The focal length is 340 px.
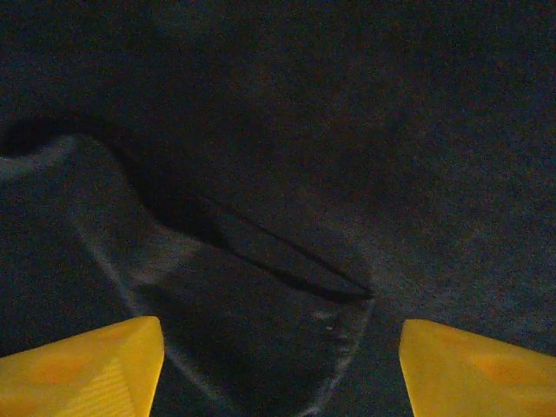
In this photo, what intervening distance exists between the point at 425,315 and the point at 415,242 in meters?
0.030

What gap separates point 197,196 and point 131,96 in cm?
4.6

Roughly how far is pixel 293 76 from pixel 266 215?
0.052 metres

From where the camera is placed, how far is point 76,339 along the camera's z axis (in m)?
0.077

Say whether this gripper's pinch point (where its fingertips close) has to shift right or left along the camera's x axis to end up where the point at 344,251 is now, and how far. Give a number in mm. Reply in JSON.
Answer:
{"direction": "right", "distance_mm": 25}

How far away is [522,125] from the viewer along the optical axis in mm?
116

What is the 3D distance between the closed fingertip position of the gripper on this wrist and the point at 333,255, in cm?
4.8

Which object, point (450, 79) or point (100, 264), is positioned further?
point (100, 264)

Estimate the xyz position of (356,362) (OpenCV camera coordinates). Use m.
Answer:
(0.033, 0.062, 0.140)

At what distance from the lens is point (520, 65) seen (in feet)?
0.369

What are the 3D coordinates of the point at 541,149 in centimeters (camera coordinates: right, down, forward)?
(9.1, -2.1, 11.6)

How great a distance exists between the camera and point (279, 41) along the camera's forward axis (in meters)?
0.122

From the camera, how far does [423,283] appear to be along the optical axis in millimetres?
131

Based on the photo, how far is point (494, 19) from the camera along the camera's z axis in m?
0.112

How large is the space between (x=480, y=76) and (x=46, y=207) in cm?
17.6

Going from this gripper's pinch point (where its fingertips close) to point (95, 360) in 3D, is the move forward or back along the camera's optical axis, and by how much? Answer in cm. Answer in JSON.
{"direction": "back", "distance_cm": 2.6}

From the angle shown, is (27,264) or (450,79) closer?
(450,79)

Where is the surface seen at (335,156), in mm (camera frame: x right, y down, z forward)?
(22, -20, 127)

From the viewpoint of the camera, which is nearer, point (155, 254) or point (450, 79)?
point (450, 79)

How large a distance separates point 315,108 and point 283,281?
6.8 centimetres

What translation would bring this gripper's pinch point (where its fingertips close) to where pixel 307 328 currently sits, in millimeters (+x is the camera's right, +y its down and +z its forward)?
(11, 14, 46)

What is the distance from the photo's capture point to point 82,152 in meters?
0.139

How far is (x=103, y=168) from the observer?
13.9 centimetres

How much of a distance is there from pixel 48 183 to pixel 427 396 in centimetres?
15.6

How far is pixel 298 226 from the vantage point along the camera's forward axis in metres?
0.133
